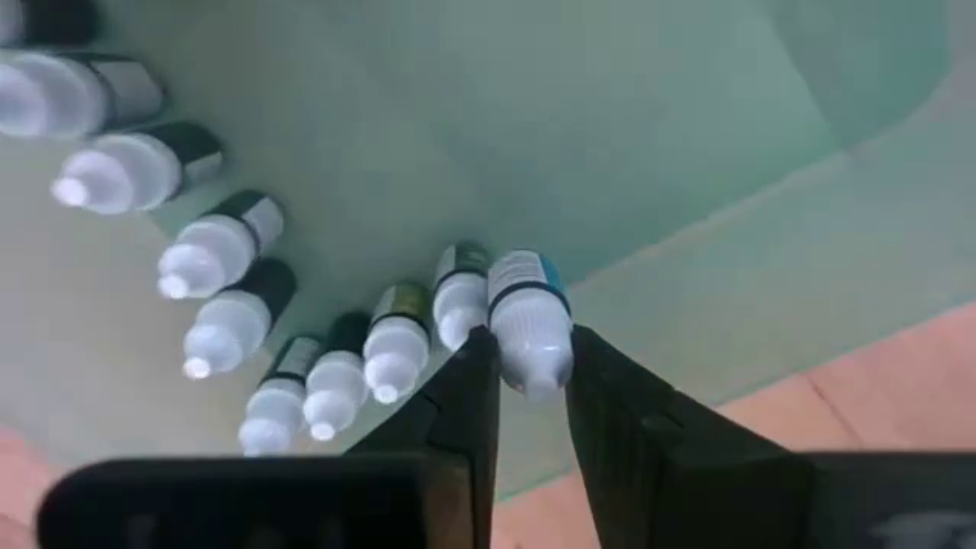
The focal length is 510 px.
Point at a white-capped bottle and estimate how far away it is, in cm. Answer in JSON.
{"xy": [215, 250], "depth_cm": 12.1}
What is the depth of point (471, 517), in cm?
6.4
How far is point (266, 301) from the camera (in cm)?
14.4
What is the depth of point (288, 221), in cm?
15.8
